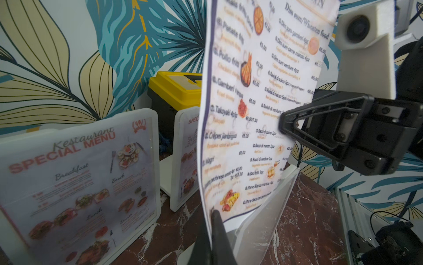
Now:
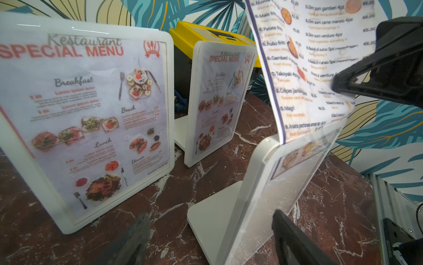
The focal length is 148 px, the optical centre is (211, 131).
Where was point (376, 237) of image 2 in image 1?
[344, 250]
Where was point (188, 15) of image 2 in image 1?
[166, 62]
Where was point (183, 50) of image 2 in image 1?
[164, 98]
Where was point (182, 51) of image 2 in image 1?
[163, 98]
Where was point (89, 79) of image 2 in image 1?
[85, 165]
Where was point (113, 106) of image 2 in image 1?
[105, 180]
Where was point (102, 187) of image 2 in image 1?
[91, 255]
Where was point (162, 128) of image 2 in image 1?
[148, 184]
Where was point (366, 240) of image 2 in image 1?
[336, 256]
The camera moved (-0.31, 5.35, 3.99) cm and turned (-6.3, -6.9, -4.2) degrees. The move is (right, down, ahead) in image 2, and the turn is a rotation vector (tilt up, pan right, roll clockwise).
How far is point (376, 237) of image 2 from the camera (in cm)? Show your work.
Match in image 1: (344, 250)
Lens distortion: small, but non-square pixels can throw off triangulation
Estimated depth ~ 35.3 cm
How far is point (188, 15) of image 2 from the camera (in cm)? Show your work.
Match in image 1: (166, 62)
Lens distortion: small, but non-square pixels can throw off triangulation
Estimated depth ~ 49.4 cm
